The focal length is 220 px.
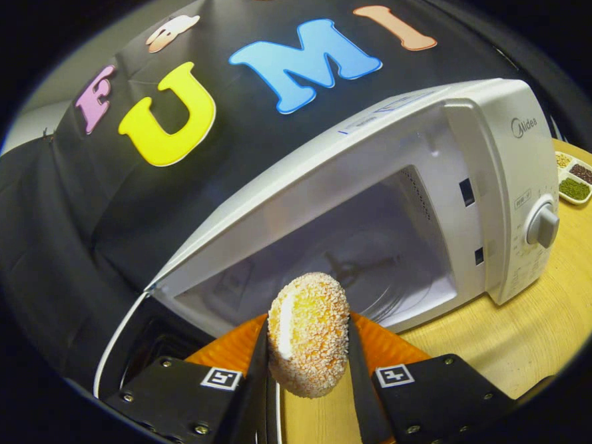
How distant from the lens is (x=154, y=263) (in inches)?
22.98

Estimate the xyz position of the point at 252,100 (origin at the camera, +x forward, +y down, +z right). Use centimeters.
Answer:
(46.6, -36.0, -11.8)

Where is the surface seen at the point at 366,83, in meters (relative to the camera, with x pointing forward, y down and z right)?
(0.422, -0.410, 0.176)

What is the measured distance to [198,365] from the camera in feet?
0.204

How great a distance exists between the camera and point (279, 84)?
445 millimetres

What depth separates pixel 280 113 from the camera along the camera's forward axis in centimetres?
47.7

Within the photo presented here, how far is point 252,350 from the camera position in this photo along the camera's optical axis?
8.8cm

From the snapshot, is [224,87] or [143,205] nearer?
[224,87]

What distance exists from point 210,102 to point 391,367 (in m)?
0.649

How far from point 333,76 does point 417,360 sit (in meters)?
0.615

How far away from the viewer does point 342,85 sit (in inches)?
17.03

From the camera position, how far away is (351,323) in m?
0.113

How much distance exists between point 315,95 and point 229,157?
292 millimetres

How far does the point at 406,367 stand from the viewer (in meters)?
0.058

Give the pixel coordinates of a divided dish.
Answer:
(573, 177)

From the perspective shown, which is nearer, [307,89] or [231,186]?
[307,89]

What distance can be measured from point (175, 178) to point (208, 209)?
0.152 m

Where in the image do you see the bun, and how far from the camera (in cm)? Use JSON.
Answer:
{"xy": [307, 343], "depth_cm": 9.7}
